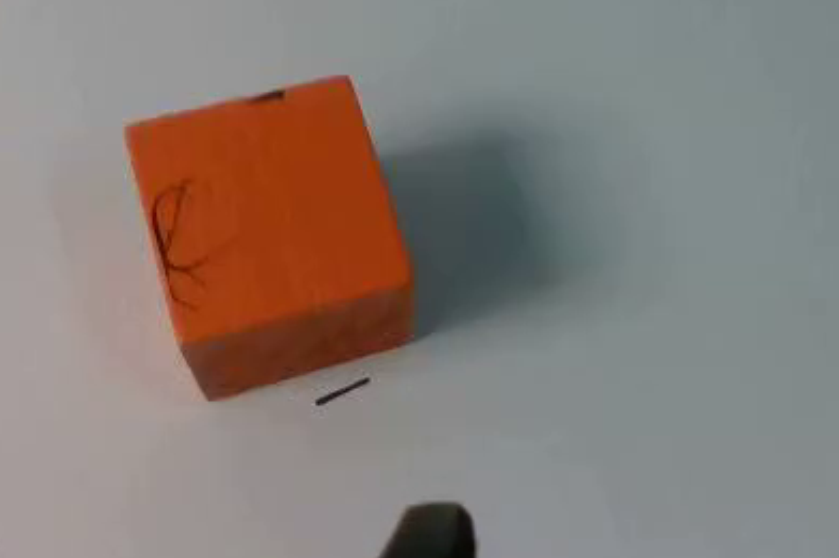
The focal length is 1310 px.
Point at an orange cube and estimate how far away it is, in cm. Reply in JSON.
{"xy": [273, 232], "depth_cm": 27.6}
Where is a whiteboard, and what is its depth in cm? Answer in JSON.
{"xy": [784, 67], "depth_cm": 37.7}
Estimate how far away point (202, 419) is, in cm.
31.0
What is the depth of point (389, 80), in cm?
35.5
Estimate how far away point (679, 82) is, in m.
0.370
